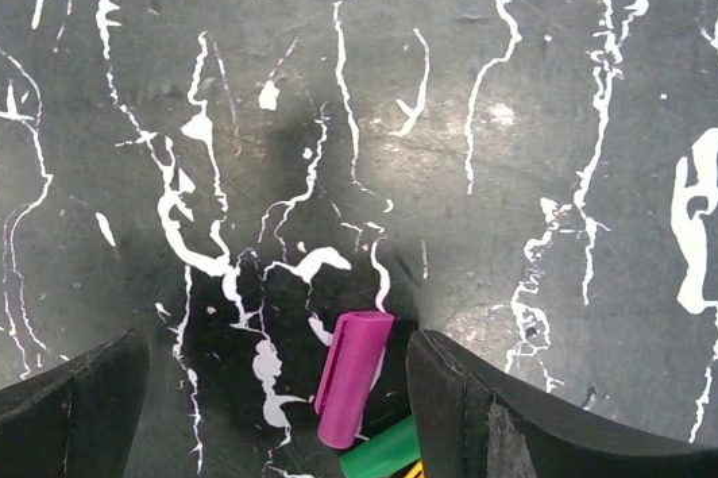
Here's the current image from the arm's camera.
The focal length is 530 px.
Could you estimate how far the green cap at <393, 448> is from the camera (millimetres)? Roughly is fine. approximately 156 mm
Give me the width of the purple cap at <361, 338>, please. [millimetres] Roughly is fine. approximately 14 mm
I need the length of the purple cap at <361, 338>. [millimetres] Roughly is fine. approximately 41 mm
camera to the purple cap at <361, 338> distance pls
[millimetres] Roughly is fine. approximately 147 mm
